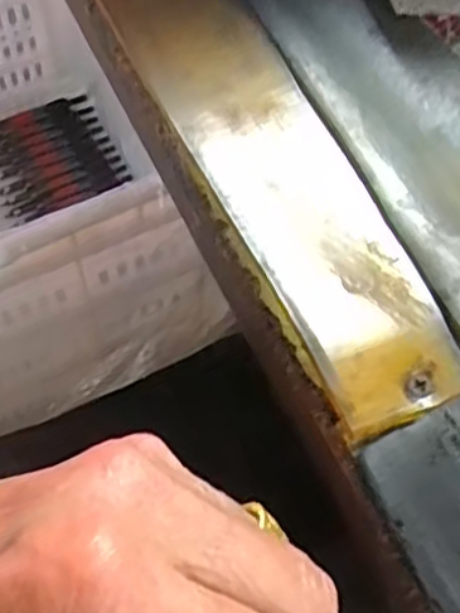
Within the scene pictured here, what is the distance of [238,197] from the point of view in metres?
0.260

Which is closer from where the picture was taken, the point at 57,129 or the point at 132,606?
the point at 132,606

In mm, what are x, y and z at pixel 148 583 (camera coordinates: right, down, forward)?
(-14, 45, 127)

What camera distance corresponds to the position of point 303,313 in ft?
0.785

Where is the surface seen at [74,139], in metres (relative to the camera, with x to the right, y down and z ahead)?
(-0.157, -0.169, 0.735)

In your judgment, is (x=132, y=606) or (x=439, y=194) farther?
(x=439, y=194)

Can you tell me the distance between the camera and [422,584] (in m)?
0.205

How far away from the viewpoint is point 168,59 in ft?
0.974

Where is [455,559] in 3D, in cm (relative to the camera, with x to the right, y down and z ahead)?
(5.7, 6.4, 20.7)

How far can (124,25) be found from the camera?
307 millimetres

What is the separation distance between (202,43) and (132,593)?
23.5cm

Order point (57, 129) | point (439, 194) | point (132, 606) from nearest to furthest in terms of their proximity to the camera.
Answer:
1. point (132, 606)
2. point (439, 194)
3. point (57, 129)

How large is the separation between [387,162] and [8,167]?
1.774 feet

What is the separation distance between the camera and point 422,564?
0.207 metres

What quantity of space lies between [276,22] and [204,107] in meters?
0.055

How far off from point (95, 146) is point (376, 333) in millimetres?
554

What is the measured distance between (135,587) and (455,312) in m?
0.152

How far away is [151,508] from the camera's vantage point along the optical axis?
14.2cm

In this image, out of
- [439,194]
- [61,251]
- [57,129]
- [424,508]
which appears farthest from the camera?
[57,129]

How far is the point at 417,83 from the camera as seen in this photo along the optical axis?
0.295m

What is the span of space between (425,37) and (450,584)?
0.684 feet

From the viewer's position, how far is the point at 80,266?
46.0 centimetres

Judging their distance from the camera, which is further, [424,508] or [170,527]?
[424,508]
